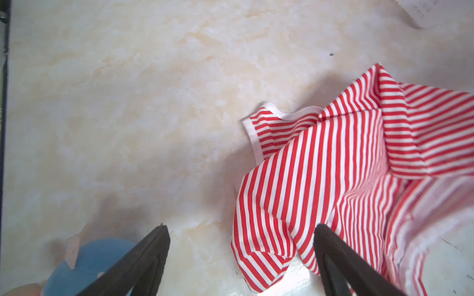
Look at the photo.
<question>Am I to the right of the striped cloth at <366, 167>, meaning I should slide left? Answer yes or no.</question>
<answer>No.</answer>
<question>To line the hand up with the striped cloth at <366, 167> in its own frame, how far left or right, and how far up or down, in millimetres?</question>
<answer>Right by 152 millimetres / down by 24 millimetres.</answer>
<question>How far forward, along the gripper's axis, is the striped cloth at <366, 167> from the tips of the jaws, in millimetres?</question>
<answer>102 millimetres.</answer>
